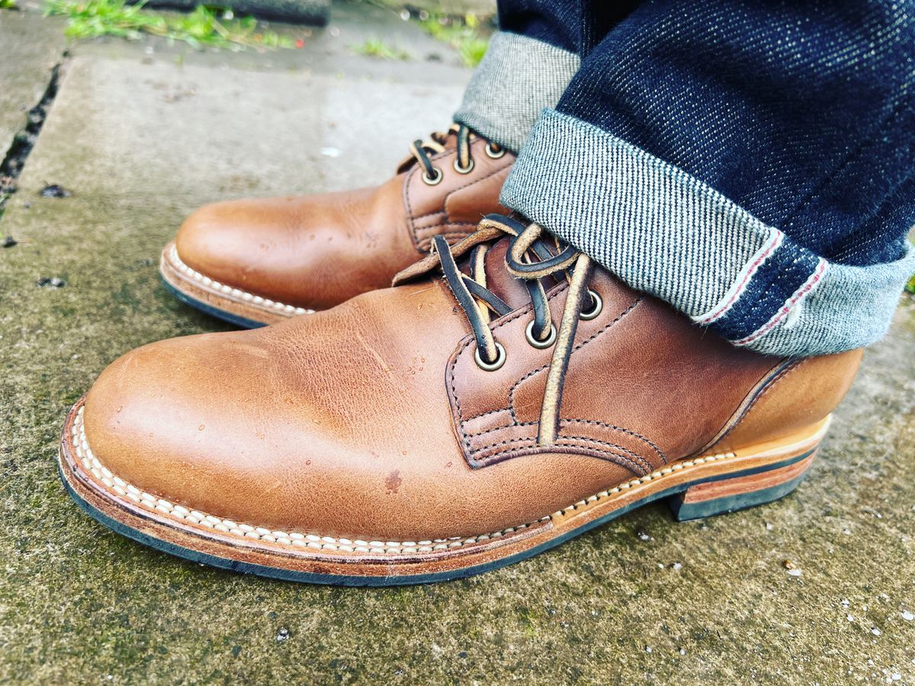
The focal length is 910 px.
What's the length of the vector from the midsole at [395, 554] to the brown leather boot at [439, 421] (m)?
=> Best guess: 0.049 metres.
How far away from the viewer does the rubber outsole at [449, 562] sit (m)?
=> Approximately 0.325 metres.
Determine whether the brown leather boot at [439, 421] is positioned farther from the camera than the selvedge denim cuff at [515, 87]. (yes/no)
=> No
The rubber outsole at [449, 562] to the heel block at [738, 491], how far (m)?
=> Around 0.130 metres.
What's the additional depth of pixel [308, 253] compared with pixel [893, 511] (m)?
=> 0.060 metres farther.
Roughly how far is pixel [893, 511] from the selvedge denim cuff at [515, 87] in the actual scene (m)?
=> They're about 0.258 metres apart.
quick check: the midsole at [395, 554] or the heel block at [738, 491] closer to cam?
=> The midsole is nearer the lens.
